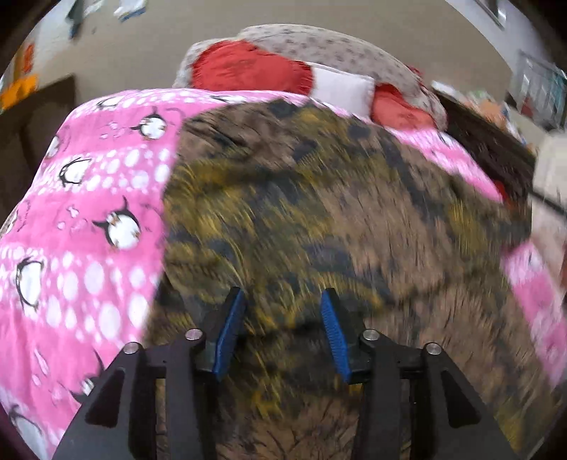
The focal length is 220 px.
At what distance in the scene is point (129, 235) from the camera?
144mm

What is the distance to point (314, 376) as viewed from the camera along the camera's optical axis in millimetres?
98

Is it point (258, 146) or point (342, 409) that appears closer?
point (342, 409)

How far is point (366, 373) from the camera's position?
0.063m

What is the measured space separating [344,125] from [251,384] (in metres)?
0.302

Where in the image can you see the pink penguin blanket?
(89,198)

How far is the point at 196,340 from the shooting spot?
0.070 m

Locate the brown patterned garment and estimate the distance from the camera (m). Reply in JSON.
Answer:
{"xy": [319, 219], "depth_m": 0.166}

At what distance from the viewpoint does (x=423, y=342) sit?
0.117m

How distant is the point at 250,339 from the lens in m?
0.105

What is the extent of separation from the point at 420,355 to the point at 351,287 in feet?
0.247

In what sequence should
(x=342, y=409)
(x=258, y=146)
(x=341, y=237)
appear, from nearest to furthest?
(x=342, y=409) < (x=341, y=237) < (x=258, y=146)

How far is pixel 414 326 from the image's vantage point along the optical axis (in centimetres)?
12.6

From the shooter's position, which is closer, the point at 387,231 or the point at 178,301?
the point at 178,301

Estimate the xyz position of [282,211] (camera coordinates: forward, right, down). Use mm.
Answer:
(165, -1, -20)

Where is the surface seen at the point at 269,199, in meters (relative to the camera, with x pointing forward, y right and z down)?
(0.171, -0.012, -0.030)

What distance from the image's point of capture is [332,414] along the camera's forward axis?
0.086 meters

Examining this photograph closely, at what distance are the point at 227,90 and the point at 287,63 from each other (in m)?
0.235

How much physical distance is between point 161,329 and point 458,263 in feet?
0.894
